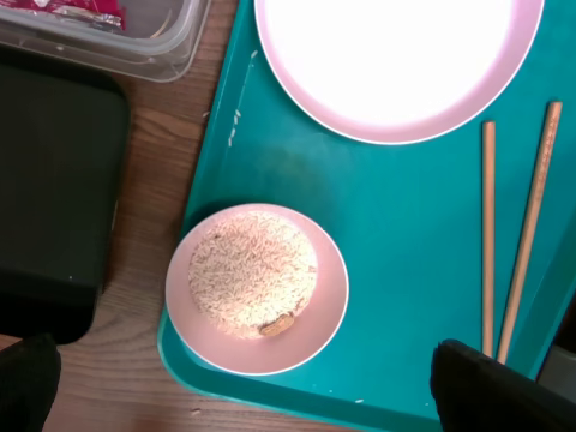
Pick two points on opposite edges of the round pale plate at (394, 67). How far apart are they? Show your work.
Actual size ≈ 16.2 cm
Edge pixels: (274, 72), (515, 72)
Apparent size = 515 − 274 = 241 px
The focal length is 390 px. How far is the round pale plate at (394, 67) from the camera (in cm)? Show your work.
Distance = focal length × actual size ÷ apparent size = 390 × 16.2 ÷ 241 = 26.2 cm
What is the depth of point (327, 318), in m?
0.272
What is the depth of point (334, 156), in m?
0.286
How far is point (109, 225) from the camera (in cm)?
29.0
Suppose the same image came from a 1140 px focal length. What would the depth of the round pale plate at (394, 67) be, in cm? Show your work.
Distance = focal length × actual size ÷ apparent size = 1140 × 16.2 ÷ 241 = 76.6 cm
